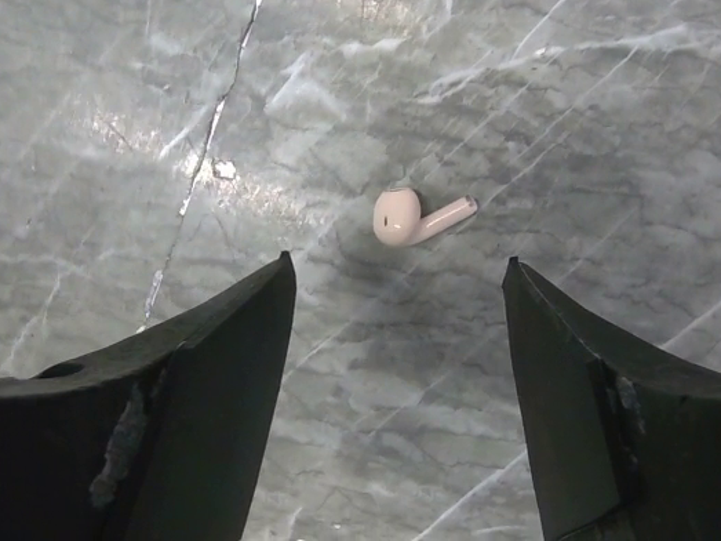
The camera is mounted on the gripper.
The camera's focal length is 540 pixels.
Under 5 centimetres from my fingertips to the earbud at (399, 222)? Return a boolean.
Answer: True
